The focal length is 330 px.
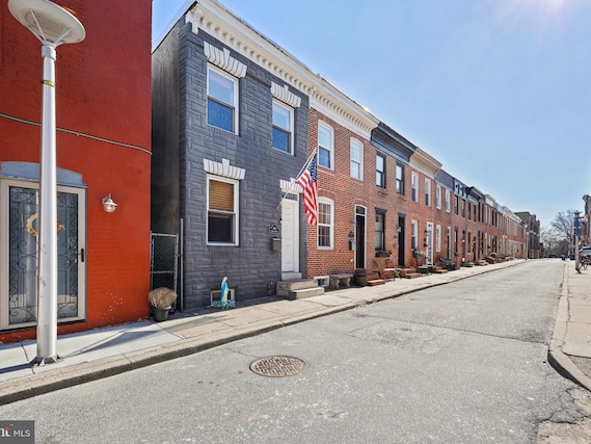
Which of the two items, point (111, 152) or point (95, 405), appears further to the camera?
point (111, 152)

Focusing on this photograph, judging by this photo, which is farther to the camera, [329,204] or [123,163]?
[329,204]

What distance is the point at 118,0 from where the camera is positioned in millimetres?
6829

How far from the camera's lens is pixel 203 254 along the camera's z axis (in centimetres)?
823

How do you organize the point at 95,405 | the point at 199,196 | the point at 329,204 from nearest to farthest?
the point at 95,405 < the point at 199,196 < the point at 329,204

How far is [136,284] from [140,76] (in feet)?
14.8

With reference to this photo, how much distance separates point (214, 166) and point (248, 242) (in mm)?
2349

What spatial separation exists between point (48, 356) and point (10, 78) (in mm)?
4586

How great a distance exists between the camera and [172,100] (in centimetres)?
850

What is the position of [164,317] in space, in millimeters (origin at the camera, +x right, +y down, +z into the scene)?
(-2777, 2026, 6919)

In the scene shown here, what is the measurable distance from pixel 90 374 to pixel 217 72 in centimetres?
766

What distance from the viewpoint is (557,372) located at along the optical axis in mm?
4650

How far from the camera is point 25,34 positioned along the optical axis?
5.65m

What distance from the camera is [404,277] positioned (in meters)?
16.9

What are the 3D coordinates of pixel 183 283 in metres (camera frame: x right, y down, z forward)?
(-2.71, 1.48, 7.87)

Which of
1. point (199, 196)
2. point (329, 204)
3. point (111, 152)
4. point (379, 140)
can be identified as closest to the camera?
point (111, 152)

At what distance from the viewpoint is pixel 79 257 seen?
6092mm

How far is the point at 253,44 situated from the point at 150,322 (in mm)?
7979

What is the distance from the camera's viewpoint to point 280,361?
5016 mm

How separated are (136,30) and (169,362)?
6.85m

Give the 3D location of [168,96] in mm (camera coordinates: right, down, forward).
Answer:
(-3384, -3360, 8705)

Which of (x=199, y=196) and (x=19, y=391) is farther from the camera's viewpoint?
(x=199, y=196)

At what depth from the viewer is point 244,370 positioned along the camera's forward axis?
15.2 ft
